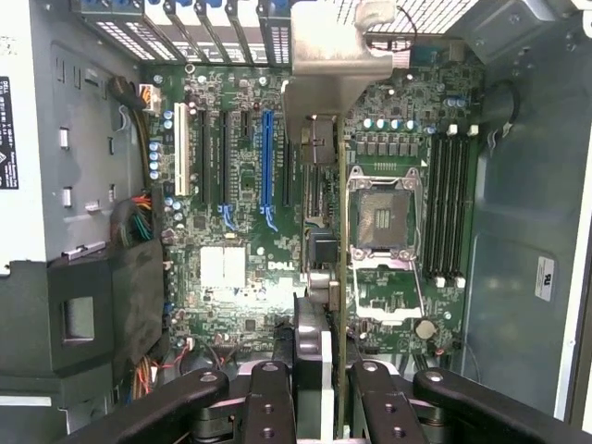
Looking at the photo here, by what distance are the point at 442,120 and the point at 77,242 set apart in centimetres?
32.8

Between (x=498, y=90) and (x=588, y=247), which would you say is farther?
(x=498, y=90)

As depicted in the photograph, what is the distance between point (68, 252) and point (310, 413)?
20.7cm

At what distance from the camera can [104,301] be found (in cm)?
24.9

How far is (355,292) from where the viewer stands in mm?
350

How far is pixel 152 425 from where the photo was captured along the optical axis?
7.9 centimetres

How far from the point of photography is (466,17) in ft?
0.884

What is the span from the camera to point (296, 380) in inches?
4.39

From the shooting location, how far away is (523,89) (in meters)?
0.285

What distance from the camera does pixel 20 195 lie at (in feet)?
0.704

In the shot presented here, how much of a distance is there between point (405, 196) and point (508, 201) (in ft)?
0.294

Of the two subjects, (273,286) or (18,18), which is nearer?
(18,18)

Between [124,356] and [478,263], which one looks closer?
[124,356]

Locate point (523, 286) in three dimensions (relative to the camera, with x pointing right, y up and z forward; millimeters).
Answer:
(175, -46, 277)

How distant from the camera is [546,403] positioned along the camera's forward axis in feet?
0.793

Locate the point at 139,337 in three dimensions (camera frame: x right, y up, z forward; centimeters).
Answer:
(-12.9, -9.2, 29.9)

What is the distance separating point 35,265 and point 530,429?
25.3cm

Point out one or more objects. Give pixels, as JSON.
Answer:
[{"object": "gpu", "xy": [341, 268]}]
